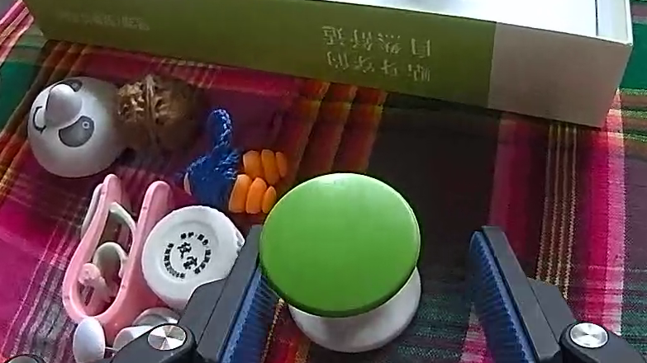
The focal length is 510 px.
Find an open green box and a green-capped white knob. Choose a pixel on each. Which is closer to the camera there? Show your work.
Open green box: at (335, 54), depth ≈ 15.5 cm
Green-capped white knob: at (340, 261), depth ≈ 9.8 cm
Compare the depths: 9.8 < 15.5
Closer to the camera: green-capped white knob
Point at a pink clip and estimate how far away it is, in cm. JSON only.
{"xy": [111, 269], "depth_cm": 11.9}
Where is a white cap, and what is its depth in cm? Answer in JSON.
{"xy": [194, 252], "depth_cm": 11.4}
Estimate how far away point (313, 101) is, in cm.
16.4
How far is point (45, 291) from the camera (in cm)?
12.8
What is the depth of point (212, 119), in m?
0.124
